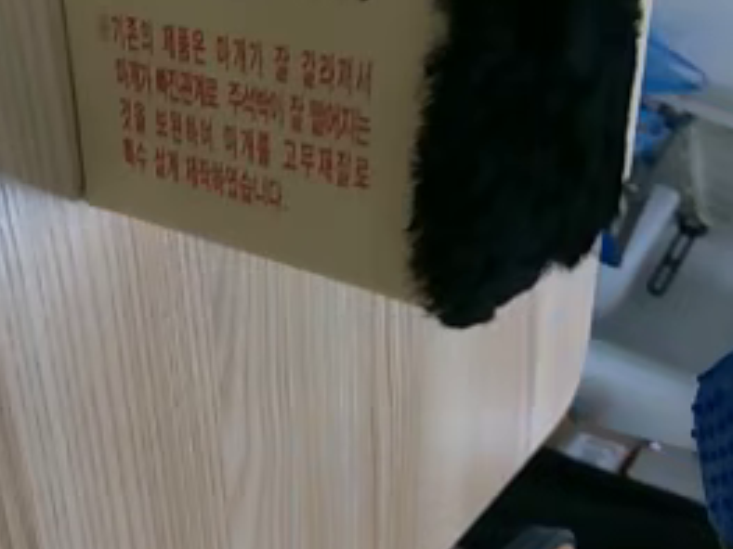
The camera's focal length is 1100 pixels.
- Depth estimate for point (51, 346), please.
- 0.271 m.
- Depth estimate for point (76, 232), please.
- 0.269 m.
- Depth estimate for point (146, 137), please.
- 0.246 m.
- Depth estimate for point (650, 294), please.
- 2.557 m.
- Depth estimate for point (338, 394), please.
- 0.397 m.
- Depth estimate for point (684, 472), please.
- 2.374 m.
